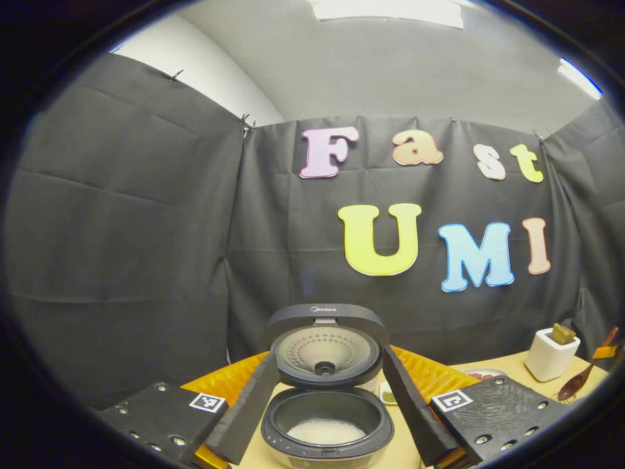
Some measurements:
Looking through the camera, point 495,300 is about 65.8 centimetres away.
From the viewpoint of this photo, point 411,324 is 75.0 centimetres away.
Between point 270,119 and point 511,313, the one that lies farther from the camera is point 270,119.
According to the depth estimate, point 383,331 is 31.7 centimetres from the camera.
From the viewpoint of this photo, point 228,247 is 102.3 centimetres away.
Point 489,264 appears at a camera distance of 70.7 centimetres.
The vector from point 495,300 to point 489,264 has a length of 19.0 centimetres.
